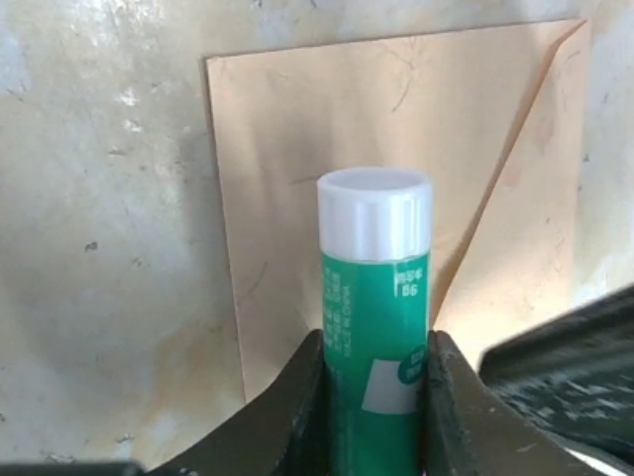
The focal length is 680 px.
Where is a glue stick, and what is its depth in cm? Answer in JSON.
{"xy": [374, 199], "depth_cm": 10.8}
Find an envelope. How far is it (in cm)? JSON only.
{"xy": [457, 104], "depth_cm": 16.0}
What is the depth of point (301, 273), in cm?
14.5
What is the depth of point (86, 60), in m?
0.107
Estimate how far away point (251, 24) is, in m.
0.123
